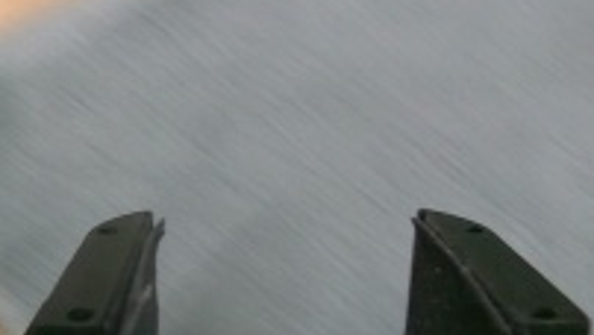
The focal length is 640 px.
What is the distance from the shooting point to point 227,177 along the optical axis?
172 mm

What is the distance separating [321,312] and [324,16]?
0.109 meters

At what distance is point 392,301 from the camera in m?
0.167

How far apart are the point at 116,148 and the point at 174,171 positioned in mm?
17

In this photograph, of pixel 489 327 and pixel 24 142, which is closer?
pixel 489 327

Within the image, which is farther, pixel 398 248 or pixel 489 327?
pixel 398 248

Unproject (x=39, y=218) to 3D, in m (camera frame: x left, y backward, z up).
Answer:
(0.063, -0.150, -0.013)

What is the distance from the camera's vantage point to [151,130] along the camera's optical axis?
17.4 centimetres

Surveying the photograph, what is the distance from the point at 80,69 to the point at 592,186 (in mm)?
160

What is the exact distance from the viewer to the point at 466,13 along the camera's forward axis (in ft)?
0.812

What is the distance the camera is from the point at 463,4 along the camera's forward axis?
25.0cm

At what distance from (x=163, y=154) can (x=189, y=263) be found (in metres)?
0.033

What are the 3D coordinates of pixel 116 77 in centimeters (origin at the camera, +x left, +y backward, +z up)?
(5.2, -18.1, 2.6)

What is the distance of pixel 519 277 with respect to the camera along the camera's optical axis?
84 mm

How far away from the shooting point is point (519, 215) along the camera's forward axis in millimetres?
195

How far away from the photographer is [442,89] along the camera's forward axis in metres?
0.218

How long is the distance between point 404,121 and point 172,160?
7.6 cm

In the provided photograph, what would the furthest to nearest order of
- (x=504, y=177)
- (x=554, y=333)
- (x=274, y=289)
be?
(x=504, y=177) → (x=274, y=289) → (x=554, y=333)

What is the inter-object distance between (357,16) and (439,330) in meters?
0.155

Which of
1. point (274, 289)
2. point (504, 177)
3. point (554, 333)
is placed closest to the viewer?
point (554, 333)

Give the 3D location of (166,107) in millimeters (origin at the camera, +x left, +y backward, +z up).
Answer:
(37, -180, 17)

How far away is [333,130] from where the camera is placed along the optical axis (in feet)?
0.637

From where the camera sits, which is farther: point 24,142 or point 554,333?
point 24,142
